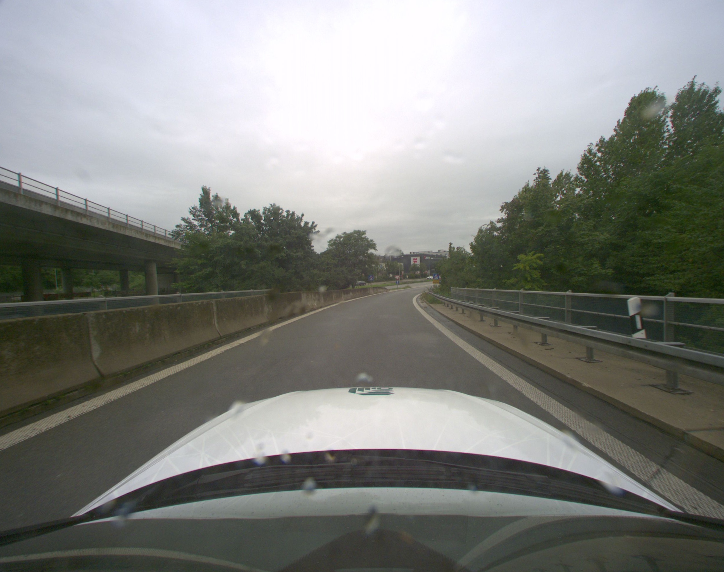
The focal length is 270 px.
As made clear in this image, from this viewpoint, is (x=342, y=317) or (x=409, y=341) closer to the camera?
(x=409, y=341)

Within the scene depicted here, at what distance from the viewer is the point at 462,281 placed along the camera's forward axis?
21.8m

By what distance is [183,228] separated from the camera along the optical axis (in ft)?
65.6

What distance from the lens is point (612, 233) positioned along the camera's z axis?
1710 cm

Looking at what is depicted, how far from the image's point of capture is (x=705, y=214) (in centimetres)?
873

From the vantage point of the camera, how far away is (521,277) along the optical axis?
13524mm

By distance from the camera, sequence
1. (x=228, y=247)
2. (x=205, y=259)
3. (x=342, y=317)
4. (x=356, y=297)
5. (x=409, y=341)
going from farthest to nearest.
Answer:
1. (x=356, y=297)
2. (x=205, y=259)
3. (x=228, y=247)
4. (x=342, y=317)
5. (x=409, y=341)

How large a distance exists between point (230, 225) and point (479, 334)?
14754mm

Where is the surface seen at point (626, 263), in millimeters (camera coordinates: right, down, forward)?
(14320, -1146, 14963)

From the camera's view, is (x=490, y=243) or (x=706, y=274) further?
(x=490, y=243)

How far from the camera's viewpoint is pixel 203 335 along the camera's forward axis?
21.2 ft

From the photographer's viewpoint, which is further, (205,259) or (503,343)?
(205,259)

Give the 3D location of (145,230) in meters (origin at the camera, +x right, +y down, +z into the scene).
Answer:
(-23.42, -5.62, 28.67)

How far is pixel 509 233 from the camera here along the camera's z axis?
1580cm

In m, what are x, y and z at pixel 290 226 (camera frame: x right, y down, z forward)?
(-5.51, -4.14, 19.52)

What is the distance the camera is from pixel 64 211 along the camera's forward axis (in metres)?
16.7

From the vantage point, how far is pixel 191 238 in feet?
60.7

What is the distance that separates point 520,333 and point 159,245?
35592 millimetres

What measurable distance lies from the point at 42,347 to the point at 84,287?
108801 mm

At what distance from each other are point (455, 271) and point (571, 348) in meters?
19.3

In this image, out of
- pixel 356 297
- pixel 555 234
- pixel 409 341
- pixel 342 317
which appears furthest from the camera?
pixel 356 297

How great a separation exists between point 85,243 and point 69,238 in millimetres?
4129

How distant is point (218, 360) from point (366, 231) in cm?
3652
